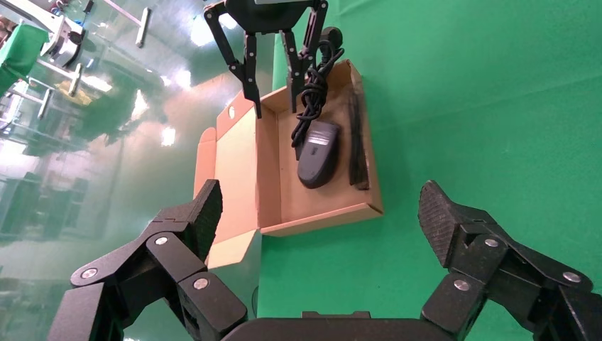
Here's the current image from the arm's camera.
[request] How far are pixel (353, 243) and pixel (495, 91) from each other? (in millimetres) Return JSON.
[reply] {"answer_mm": 264}
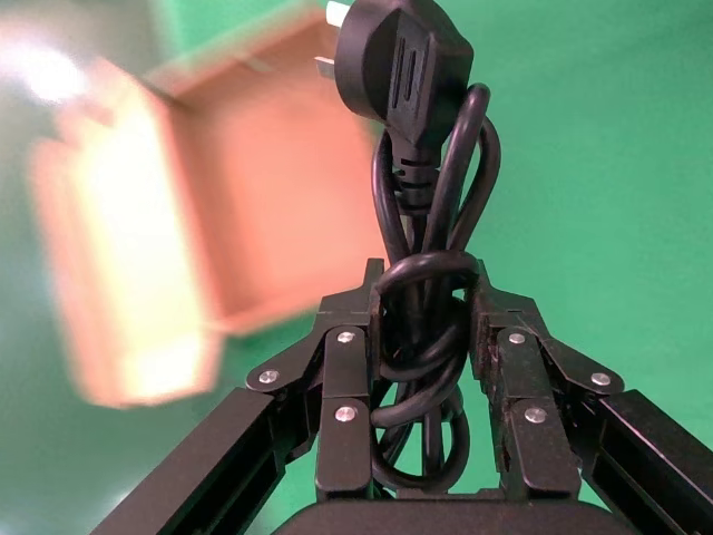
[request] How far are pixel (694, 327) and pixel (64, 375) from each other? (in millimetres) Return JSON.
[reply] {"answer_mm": 635}
